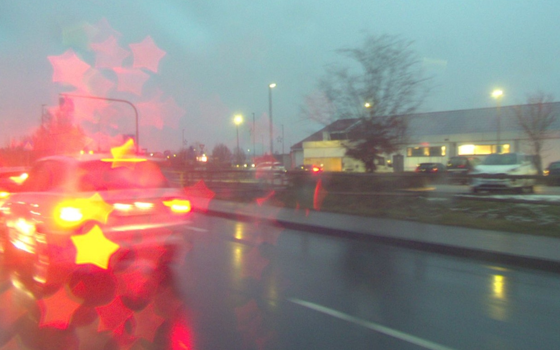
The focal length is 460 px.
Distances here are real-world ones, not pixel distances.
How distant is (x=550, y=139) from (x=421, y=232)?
3764cm

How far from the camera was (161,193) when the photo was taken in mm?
5898

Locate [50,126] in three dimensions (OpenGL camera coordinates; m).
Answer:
(-18.01, 3.76, -36.30)

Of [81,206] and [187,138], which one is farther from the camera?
[187,138]

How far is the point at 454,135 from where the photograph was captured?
1795 inches

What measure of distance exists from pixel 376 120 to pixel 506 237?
38.0ft

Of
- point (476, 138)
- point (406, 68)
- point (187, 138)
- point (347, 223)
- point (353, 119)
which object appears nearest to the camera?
point (347, 223)

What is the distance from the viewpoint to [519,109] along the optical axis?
3112 centimetres

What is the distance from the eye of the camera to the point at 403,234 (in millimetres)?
9181

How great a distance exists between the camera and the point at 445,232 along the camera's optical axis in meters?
9.41

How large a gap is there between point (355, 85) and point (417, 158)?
99.9ft

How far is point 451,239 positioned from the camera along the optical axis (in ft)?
33.4

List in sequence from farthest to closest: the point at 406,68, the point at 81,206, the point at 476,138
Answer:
the point at 476,138
the point at 406,68
the point at 81,206

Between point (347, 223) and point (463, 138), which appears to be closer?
point (347, 223)

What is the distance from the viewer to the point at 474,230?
9.60m

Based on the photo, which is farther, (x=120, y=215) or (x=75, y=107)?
(x=75, y=107)

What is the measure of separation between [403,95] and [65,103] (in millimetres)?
21321

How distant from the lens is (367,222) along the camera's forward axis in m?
11.2

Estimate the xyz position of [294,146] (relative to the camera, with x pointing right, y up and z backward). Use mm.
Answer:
(2064, 3943, -65361)

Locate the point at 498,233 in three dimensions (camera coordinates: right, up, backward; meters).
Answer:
(4.38, -1.14, -9.14)

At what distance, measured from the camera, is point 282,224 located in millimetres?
11514

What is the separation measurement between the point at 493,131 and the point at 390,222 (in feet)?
122

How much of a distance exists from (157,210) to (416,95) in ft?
51.1
